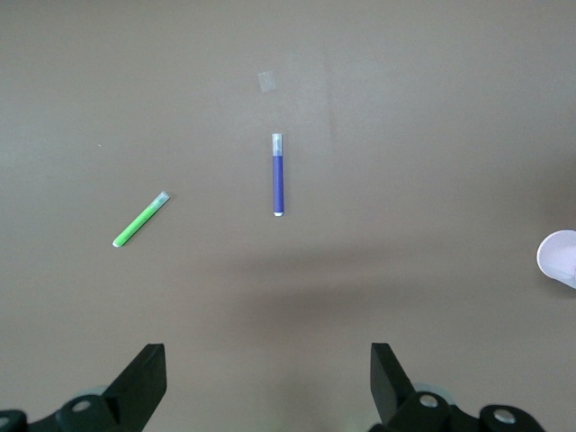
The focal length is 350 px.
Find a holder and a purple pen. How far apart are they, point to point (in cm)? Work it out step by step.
Holder: pixel (558, 256), depth ≈ 53.7 cm
Purple pen: pixel (277, 175), depth ≈ 56.4 cm
Difference across the image ≈ 45.6 cm
Depth difference = 56.4 − 53.7 = 2.7 cm
Straight-line distance = √(difference across the image² + depth difference²) = √(45.6² + 2.7²) = 45.7 cm
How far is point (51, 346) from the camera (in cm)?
65.0
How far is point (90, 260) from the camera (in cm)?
61.9
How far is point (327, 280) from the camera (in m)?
0.586
